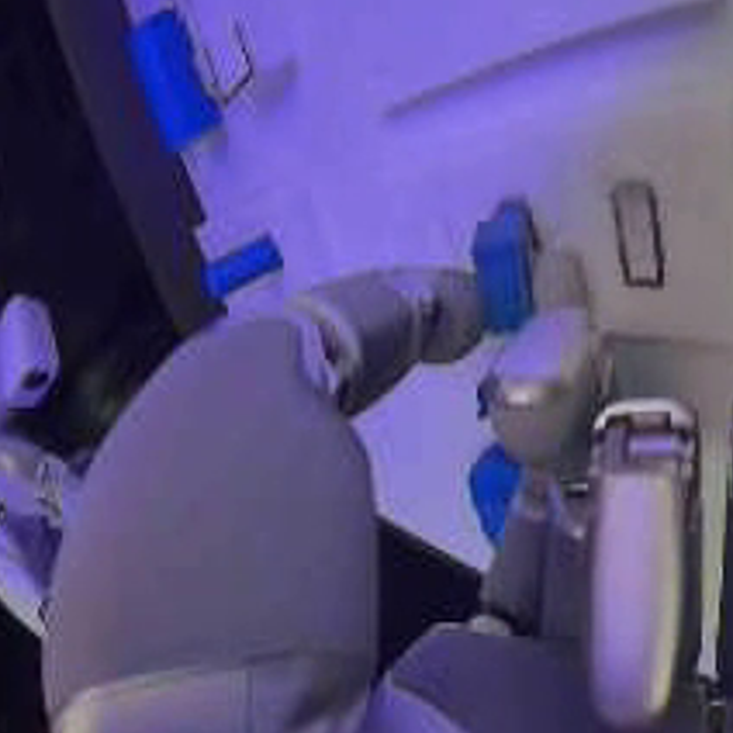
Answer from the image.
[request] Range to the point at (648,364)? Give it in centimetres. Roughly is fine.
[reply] That's 12 cm.
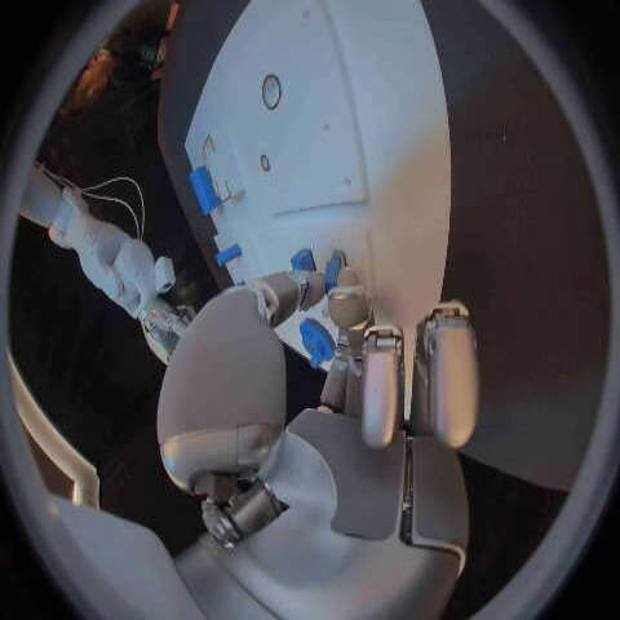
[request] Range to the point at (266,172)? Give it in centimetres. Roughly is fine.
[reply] That's 14 cm.
